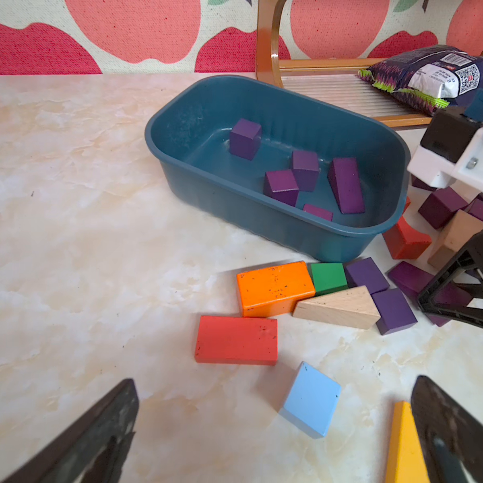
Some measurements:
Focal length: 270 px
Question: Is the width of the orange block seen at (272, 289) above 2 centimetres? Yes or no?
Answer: yes

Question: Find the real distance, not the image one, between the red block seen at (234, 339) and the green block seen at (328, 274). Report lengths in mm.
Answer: about 96 millimetres

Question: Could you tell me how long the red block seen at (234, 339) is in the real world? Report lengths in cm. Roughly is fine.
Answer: about 6 centimetres

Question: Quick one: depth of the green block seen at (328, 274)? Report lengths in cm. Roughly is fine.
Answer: about 24 centimetres

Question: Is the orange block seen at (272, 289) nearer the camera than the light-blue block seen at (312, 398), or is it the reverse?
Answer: the light-blue block

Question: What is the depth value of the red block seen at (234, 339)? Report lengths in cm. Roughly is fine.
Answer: about 20 centimetres

